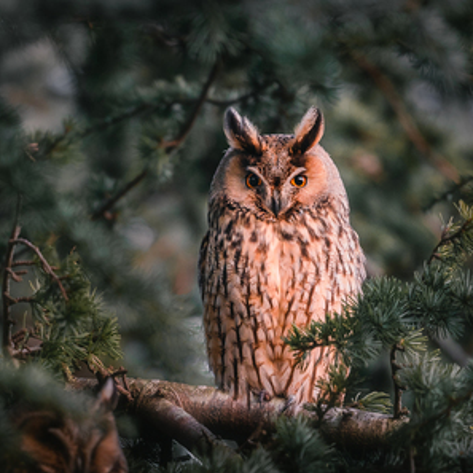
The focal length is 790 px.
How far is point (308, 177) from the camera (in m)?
0.889
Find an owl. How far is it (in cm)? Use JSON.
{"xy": [273, 257], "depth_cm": 87.0}
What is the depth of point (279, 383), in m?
0.894
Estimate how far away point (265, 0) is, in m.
0.652
